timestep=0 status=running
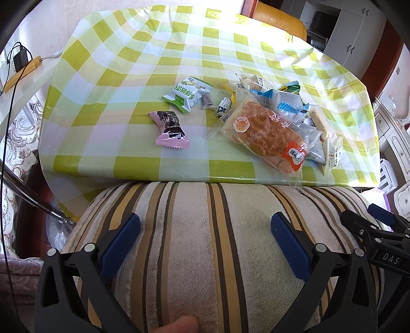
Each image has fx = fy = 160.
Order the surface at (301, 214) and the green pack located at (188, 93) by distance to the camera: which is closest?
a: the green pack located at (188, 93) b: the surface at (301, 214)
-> b
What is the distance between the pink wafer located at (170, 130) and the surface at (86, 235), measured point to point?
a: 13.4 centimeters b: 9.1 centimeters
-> a
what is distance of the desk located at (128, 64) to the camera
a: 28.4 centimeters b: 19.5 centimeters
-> a
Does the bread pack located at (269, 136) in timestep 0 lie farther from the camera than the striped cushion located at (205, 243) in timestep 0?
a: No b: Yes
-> b
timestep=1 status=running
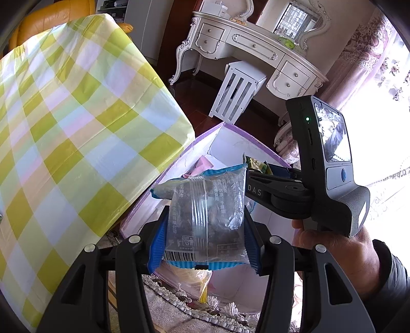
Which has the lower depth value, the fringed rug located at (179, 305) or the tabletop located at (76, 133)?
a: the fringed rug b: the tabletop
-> a
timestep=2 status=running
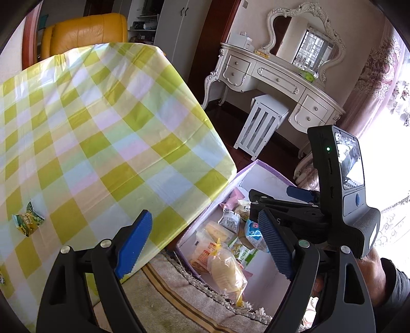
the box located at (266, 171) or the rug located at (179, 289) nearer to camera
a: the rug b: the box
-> a
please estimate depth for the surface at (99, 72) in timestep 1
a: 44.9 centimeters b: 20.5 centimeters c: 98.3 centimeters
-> b
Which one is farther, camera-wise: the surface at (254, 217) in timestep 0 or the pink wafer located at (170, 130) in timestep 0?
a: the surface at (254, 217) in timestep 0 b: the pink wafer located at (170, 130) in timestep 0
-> b
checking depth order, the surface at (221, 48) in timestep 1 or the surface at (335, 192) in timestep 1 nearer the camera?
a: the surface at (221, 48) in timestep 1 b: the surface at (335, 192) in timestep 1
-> b
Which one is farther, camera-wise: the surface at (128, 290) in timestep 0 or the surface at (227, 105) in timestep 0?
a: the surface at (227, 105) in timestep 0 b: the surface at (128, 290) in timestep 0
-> a
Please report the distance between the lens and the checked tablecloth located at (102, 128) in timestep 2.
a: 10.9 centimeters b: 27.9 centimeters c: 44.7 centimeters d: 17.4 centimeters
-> b
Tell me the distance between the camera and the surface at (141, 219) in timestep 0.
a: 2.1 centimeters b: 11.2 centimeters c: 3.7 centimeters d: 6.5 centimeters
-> b
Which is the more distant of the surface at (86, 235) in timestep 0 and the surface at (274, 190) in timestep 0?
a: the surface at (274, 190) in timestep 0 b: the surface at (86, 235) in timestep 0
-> a
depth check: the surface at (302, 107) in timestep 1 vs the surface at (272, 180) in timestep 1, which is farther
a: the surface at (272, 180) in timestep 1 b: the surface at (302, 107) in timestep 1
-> a
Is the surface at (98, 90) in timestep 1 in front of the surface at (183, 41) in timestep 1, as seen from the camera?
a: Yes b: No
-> a
